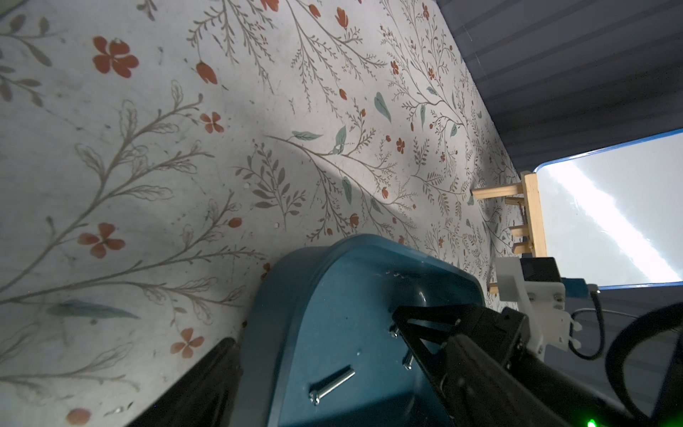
Moving straight along its axis, the tool tip reaches the level of the thin screw at [316, 395] after 34 millimeters.
The lateral move that lines the hand up with the thin screw at [316, 395] is 17 millimeters left.
In the eye-in-hand camera, the up/down gap between the gripper's aim and the thin screw at [316, 395] is 95 millimeters down.
